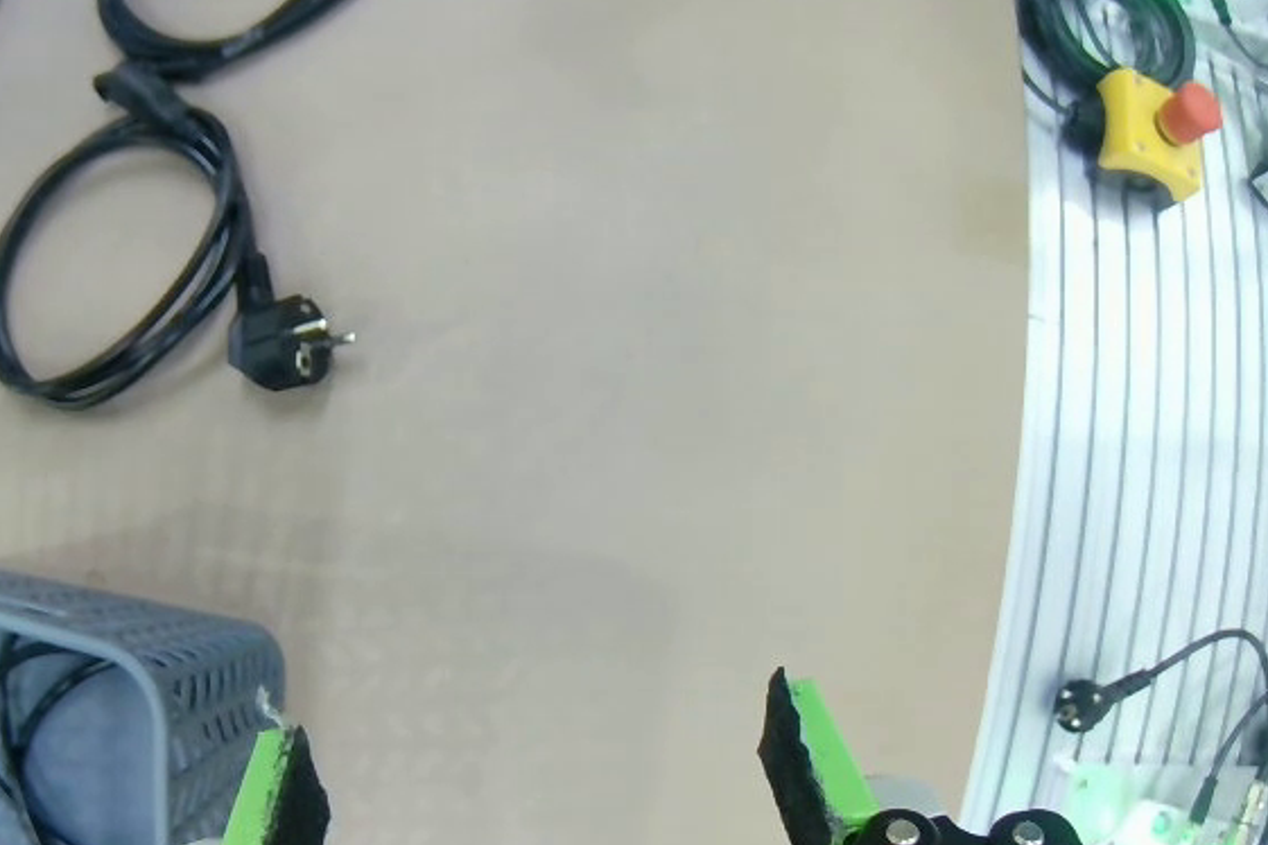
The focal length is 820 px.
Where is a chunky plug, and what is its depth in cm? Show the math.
Pixel: (276, 346)
Endpoints: (255, 380), (314, 305)
Size in the image = sqrt((314 - 255)^2 + (380 - 305)^2) = 95 px
Real size ≈ 3.8 cm
Distance from the camera = focal length * real size / size in the image = 820 * 3.8 / 95 = 32.8 cm
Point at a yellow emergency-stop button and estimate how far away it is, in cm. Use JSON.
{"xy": [1147, 120], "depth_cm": 40.6}
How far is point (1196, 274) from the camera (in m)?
0.459
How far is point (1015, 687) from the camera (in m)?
0.468
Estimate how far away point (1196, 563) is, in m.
0.461
